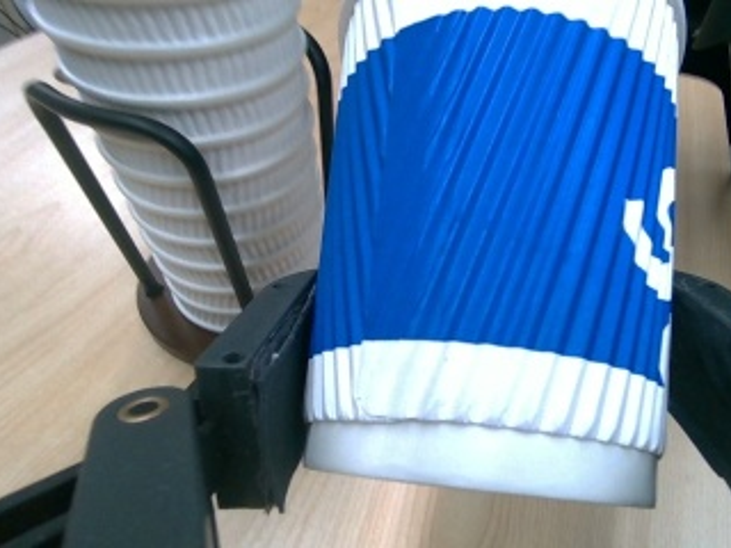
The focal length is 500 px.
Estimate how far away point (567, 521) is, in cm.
20.2
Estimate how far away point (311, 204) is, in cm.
21.4
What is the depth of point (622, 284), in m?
0.06
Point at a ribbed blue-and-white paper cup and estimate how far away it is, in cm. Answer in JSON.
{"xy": [485, 387], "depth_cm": 5.8}
